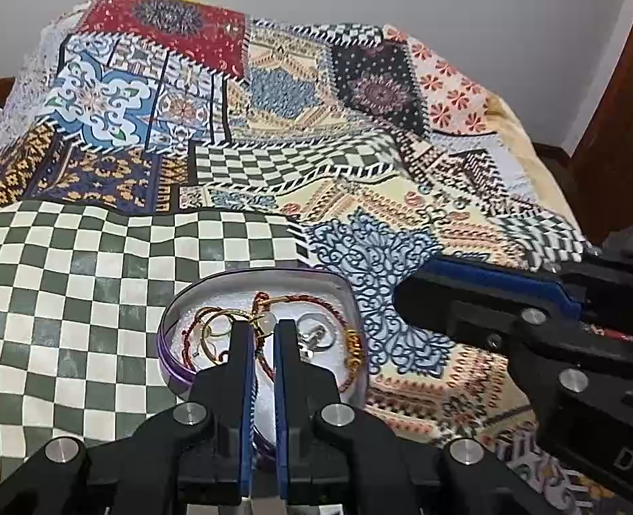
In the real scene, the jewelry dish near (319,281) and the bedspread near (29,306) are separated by 0.151 metres, point to point.
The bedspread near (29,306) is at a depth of 0.170 metres.
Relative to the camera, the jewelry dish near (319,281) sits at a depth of 0.216 metres.
